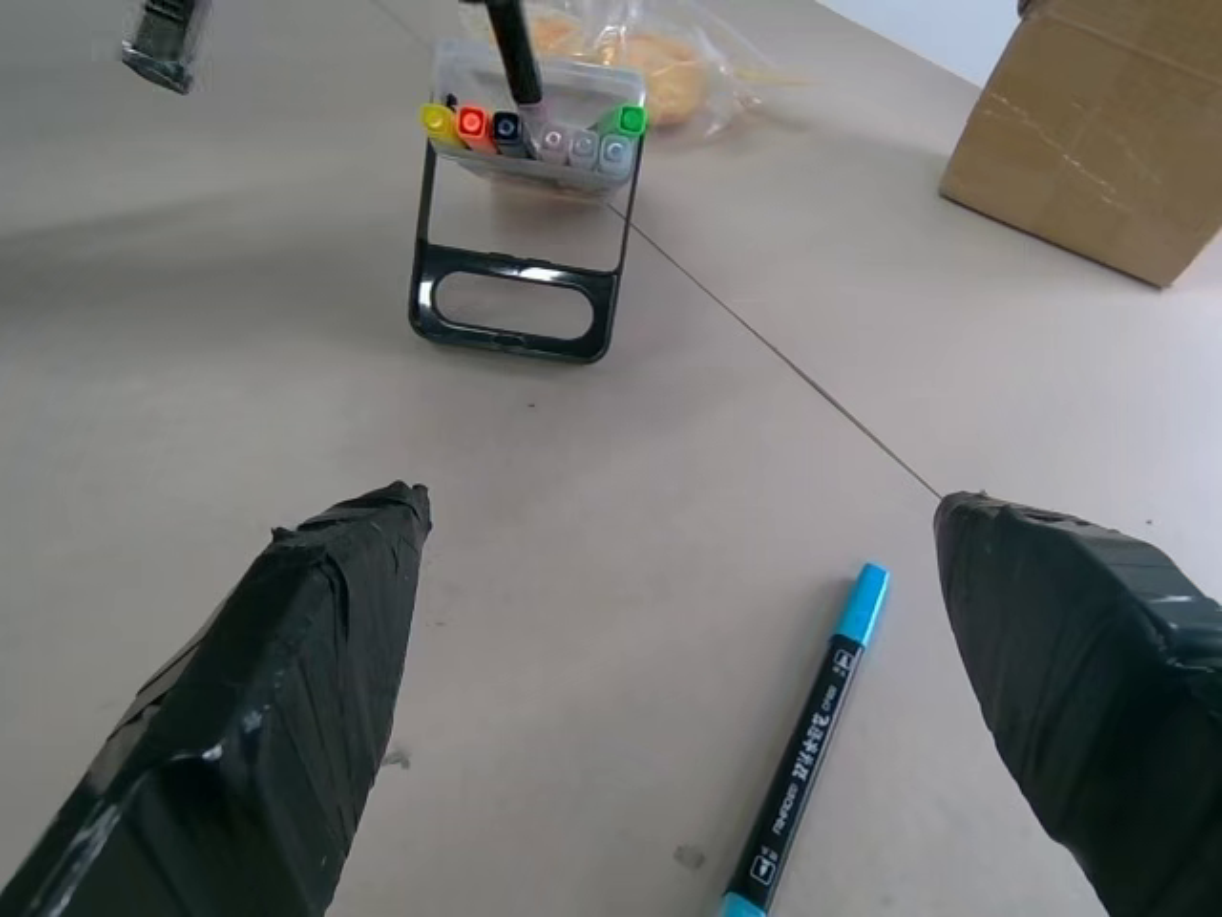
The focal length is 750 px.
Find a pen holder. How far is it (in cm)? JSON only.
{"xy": [579, 90], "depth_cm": 26.4}
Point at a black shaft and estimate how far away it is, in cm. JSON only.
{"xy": [757, 877], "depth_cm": 17.2}
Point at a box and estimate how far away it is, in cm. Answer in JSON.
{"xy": [1089, 148], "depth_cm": 38.8}
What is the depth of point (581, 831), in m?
0.18
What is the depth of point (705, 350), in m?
0.31
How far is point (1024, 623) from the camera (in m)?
0.08
